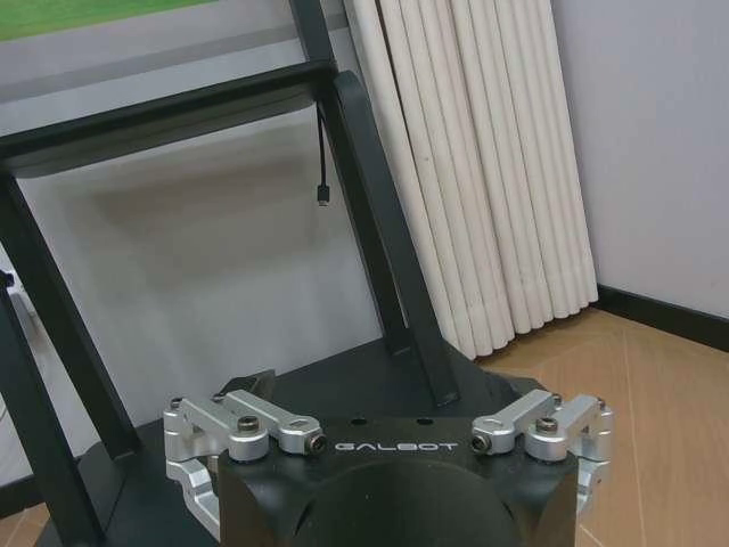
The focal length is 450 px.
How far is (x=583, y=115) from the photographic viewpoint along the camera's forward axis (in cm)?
84.9

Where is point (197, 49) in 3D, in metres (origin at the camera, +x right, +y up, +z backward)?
(-0.283, 0.401, -0.779)

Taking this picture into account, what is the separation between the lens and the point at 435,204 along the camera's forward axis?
2.635ft

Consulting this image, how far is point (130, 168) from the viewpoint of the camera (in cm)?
78.6

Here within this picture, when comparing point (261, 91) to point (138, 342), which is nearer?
point (261, 91)

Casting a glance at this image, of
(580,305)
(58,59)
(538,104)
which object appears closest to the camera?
(58,59)

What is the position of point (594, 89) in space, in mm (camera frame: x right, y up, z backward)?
(431, 344, -809)

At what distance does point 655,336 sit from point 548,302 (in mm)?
198

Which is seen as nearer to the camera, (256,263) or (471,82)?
(471,82)

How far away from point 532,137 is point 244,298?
0.64 metres

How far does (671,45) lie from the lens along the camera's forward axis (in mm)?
665

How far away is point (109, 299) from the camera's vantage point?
2.689 ft

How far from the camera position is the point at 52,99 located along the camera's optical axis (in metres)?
0.73

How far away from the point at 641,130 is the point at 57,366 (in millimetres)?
1119

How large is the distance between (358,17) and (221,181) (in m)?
0.37

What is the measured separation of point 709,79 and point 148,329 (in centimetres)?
100.8

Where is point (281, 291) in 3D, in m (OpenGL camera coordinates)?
(-0.157, -0.028, -0.914)

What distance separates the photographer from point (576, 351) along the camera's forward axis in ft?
2.80

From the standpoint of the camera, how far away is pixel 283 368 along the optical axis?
945 millimetres

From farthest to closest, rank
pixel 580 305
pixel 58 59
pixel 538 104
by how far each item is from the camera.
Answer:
pixel 580 305 > pixel 538 104 > pixel 58 59

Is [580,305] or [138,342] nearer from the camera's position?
[138,342]

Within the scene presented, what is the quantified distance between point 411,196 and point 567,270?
382 mm

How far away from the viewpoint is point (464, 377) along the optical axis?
0.71 metres
